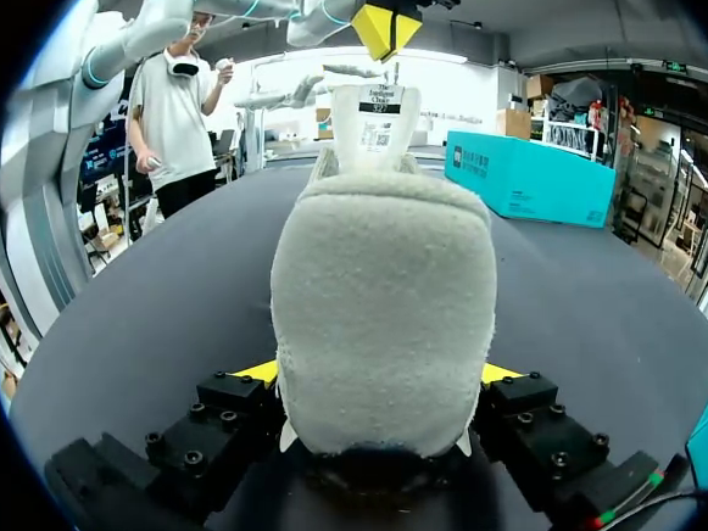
Now determine: the spot at column 542, row 328 or the spot at column 428, row 87, which is farther from the camera? Answer in a sentence. For the spot at column 542, row 328 versus the spot at column 428, row 87, the deeper object is the spot at column 428, row 87.
What's farther from the viewpoint: the spot at column 251, row 300 or the spot at column 410, row 79? Answer in a sentence. For the spot at column 251, row 300 versus the spot at column 410, row 79, the deeper object is the spot at column 410, row 79.
Which lies at a shorter distance from the camera: the spot at column 419, row 57 or the spot at column 598, row 247? Answer in a sentence. Comparing the spot at column 419, row 57 and the spot at column 598, row 247, the smaller distance from the camera belongs to the spot at column 598, row 247.
What's the range from the camera to the spot at column 284, row 320? Roughly is fine. Answer in a sentence. The spot at column 284, row 320 sits 6 cm from the camera.
Find the distance between the spot at column 598, row 247 and the spot at column 284, row 320. Roughly is fine. Answer in a sentence. The segment joining the spot at column 598, row 247 and the spot at column 284, row 320 has a length of 48 cm.
what's the real distance the spot at column 410, row 79 to the spot at column 419, row 57
Roughly is fine. Answer in a sentence. As the crow flies, the spot at column 410, row 79 to the spot at column 419, row 57 is 53 cm.
